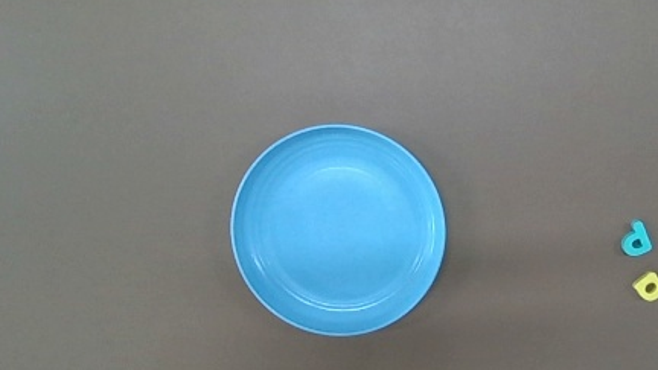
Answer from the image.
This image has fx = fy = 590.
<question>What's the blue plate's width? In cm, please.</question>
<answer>About 20 cm</answer>
